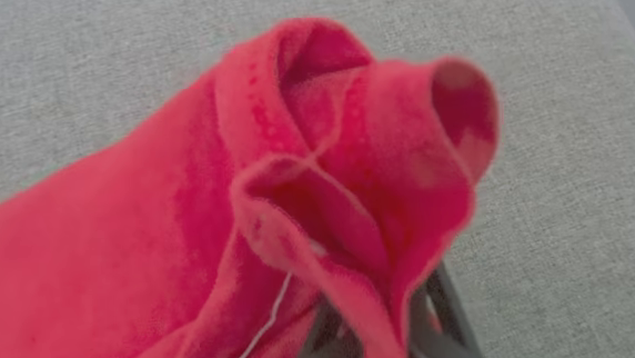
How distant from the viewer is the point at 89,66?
9.14 inches

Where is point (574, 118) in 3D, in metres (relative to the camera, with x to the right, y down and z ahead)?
(0.100, -0.023, 0.204)

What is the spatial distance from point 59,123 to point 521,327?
0.614 ft

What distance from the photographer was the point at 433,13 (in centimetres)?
22.8

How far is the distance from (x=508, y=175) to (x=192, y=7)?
0.487 ft

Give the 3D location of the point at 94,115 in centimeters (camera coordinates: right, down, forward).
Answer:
(-8.6, -2.5, 22.3)

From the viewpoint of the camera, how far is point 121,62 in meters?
0.231

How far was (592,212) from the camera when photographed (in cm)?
19.1

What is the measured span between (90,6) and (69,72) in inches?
1.35

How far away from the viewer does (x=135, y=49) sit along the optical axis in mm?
233

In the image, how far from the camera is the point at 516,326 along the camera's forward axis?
180 millimetres

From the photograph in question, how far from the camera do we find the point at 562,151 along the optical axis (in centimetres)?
20.0

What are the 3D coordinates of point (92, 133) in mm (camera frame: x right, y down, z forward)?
(-85, -17, 220)

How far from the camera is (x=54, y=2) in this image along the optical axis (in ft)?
0.812

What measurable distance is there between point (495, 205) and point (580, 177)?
0.034 meters

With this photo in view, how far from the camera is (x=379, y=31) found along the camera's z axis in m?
0.225

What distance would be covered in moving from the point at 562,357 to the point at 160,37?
0.644 ft

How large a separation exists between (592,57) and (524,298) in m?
0.104
